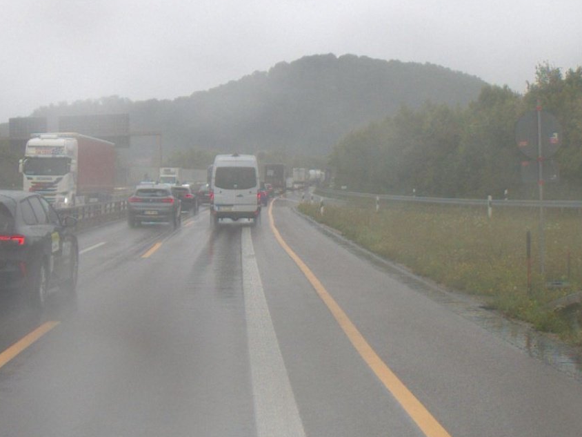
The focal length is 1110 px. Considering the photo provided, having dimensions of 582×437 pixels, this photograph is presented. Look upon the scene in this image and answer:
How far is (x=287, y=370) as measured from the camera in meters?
9.49

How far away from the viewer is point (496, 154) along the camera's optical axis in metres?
77.4

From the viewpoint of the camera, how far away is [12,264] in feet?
41.2

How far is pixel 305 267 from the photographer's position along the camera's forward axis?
71.5 ft

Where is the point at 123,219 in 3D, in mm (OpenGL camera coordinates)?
(-7245, -37, -47868)

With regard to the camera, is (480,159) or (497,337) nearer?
(497,337)

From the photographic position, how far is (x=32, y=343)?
11066mm

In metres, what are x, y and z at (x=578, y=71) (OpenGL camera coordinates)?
(18.36, 8.98, -72.01)

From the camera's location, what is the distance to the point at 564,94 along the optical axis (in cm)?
6621

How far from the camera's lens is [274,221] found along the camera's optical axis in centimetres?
4160

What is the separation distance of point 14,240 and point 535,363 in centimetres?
600

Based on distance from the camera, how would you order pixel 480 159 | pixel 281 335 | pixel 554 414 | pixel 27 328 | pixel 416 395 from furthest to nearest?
1. pixel 480 159
2. pixel 27 328
3. pixel 281 335
4. pixel 416 395
5. pixel 554 414

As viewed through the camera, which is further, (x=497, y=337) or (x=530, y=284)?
(x=530, y=284)

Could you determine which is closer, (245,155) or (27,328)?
(27,328)

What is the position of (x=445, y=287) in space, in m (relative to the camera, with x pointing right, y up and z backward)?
(2.54, -1.08, -18.64)

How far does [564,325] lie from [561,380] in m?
3.71

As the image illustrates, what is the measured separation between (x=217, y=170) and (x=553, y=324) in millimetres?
29419

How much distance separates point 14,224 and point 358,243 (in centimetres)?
1991

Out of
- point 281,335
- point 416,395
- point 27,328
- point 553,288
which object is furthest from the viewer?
point 553,288

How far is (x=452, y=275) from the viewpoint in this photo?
1851 centimetres

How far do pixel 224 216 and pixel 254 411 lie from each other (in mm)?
34088

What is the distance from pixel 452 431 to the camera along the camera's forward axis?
23.9 ft

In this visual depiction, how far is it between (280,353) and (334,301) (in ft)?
16.7
